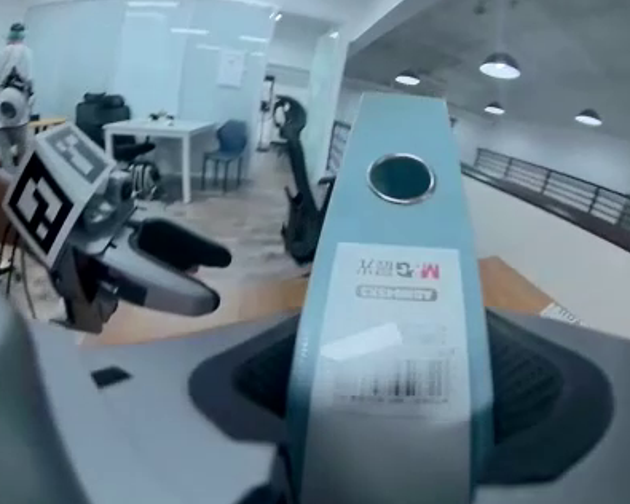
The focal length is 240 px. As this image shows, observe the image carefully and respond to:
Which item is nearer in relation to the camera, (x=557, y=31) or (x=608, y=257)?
(x=608, y=257)

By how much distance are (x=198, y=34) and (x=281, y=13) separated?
114.6 cm

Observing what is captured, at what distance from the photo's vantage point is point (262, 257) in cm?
204.6

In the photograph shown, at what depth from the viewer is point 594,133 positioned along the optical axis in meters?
2.357

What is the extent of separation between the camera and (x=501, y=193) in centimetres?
60.0

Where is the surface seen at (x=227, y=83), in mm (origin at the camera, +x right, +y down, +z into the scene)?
(-1322, -2118, 2799)

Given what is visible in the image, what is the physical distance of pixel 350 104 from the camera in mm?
5135

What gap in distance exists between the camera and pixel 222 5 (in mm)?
2209

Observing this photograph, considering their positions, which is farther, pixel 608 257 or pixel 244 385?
pixel 608 257

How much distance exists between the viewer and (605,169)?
236.3 cm

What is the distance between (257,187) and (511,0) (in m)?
4.483

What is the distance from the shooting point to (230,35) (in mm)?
2454

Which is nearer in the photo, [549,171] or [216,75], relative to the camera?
[216,75]

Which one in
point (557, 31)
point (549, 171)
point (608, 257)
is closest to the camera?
point (608, 257)

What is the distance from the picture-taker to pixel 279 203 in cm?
301.7

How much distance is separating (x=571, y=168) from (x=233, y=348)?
6566 mm

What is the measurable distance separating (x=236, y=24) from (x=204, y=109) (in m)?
1.202

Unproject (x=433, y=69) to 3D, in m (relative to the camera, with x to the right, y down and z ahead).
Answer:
(2.574, -4.293, 4.105)

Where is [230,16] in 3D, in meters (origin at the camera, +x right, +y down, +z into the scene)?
(-1.383, -2.882, 2.307)

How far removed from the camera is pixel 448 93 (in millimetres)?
4249

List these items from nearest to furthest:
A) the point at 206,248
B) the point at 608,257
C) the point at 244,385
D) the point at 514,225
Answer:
the point at 244,385 < the point at 206,248 < the point at 608,257 < the point at 514,225

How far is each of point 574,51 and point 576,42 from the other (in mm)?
350

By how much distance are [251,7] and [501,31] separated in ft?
13.104
